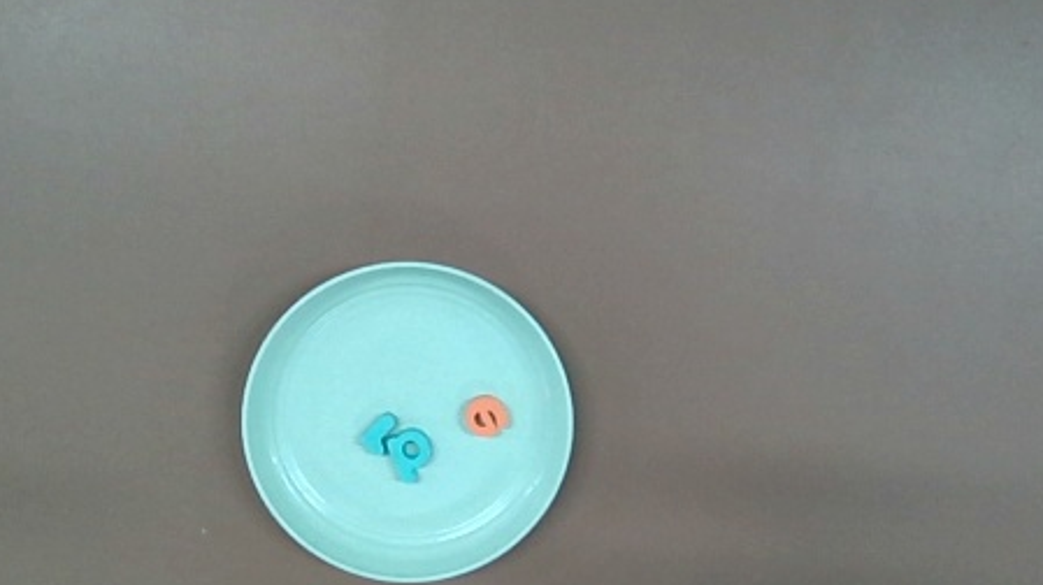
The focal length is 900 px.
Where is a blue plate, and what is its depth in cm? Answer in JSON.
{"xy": [403, 495], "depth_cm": 56.7}
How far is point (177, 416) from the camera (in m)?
0.559
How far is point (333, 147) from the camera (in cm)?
53.1
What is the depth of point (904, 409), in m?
0.574
